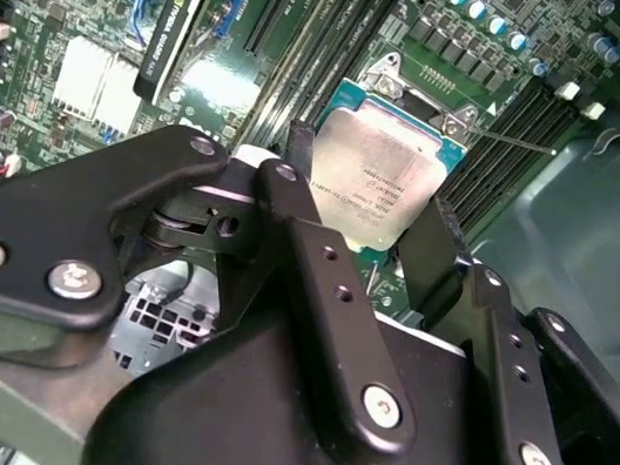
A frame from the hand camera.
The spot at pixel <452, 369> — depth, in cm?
Around 9.1 cm.

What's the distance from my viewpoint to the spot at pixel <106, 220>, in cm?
It's roughly 7.6 cm from the lens.

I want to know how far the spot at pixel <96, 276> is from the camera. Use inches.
Around 2.6 in.

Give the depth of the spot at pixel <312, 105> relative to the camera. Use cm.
The spot at pixel <312, 105> sits about 26.7 cm away.

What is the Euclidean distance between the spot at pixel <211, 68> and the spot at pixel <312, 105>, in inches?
About 2.4 in, straight-line.

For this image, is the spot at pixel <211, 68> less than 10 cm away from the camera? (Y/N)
N

